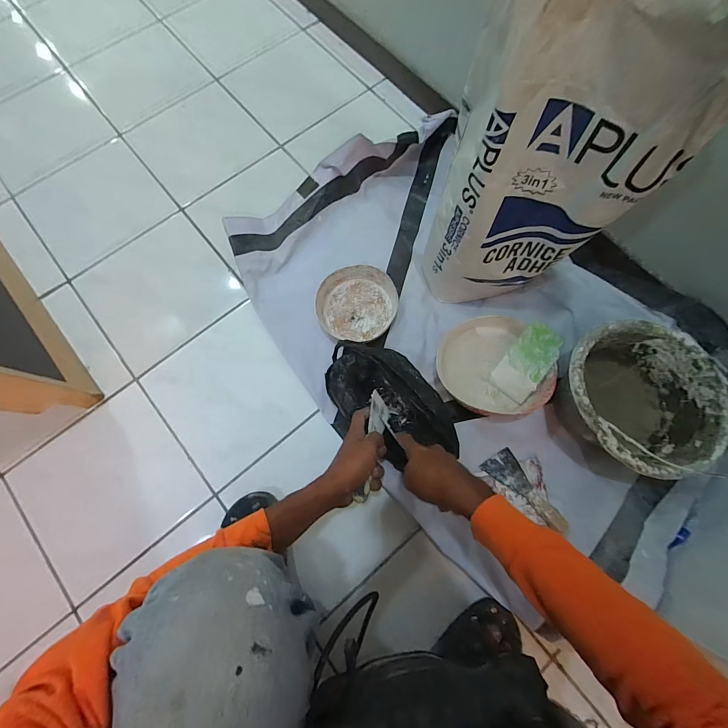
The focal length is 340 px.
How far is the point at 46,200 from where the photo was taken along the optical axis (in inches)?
32.74

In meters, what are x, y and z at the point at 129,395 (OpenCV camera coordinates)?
(-0.484, 0.065, 0.700)

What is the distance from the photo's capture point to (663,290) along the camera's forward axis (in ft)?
2.236

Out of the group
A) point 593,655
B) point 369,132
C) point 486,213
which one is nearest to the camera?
point 593,655

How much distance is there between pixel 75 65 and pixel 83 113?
0.196 m

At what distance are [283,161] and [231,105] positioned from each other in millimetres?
237

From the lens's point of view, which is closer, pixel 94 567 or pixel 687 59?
pixel 687 59

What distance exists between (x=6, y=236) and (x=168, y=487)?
71.8cm

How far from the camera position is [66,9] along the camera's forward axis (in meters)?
1.059

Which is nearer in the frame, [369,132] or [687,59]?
[687,59]

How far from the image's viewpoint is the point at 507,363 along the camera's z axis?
2.208 feet

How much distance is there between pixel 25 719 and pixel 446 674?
30.4 cm

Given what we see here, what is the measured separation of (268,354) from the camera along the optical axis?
718 mm

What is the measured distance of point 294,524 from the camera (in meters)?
0.422

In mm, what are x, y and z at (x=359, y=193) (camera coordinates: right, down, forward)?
(-12, -409, 812)

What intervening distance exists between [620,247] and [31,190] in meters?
1.387

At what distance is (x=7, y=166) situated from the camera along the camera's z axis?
1127mm

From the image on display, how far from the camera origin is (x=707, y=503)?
1.851ft

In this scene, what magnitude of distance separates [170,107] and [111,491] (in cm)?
95.3

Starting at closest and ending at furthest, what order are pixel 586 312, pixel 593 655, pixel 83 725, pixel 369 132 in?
1. pixel 83 725
2. pixel 593 655
3. pixel 586 312
4. pixel 369 132

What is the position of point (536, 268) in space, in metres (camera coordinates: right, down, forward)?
(0.294, -0.164, 0.578)

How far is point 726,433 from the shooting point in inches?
21.03
